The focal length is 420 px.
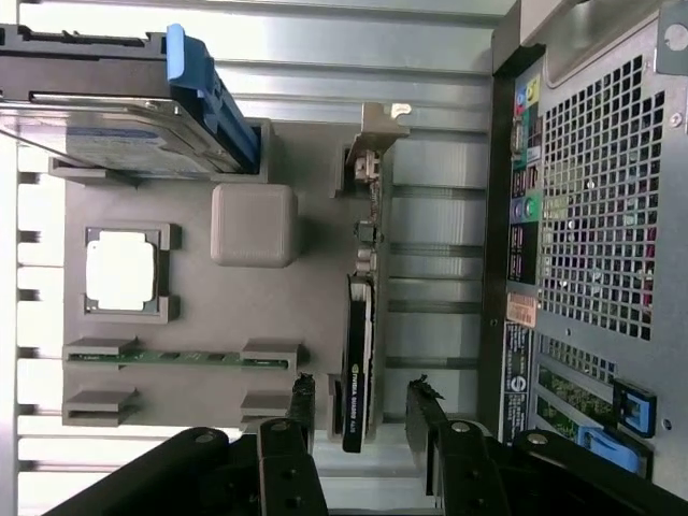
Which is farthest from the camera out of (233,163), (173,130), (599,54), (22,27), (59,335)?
(59,335)

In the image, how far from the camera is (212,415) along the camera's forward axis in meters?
0.288

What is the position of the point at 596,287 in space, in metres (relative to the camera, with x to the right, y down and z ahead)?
(0.114, 0.011, 0.189)

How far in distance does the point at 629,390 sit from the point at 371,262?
0.397ft

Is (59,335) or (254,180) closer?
(254,180)

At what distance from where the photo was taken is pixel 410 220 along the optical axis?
0.295 meters

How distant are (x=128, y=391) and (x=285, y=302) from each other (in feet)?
0.403

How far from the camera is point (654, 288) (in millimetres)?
153

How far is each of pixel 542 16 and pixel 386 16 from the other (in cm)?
11.2

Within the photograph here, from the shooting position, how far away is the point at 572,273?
208 mm

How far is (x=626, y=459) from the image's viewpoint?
6.26 inches

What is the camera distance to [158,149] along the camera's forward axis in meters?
0.197

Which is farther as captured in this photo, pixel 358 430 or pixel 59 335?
pixel 59 335

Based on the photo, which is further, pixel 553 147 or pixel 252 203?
pixel 553 147

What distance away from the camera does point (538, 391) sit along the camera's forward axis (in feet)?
0.896

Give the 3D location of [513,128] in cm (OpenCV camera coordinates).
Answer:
(10.9, -8.6, 27.0)

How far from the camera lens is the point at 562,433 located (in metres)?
0.240

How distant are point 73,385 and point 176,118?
22.8 centimetres

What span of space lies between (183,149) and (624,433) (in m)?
0.223

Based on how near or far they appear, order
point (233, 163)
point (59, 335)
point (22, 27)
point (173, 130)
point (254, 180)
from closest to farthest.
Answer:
point (22, 27) < point (173, 130) < point (233, 163) < point (254, 180) < point (59, 335)

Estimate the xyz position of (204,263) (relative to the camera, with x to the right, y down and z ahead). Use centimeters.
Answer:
(-9.3, 0.1, 28.6)

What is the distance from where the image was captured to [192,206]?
28.3 cm

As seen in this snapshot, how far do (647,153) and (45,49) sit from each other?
0.216 m
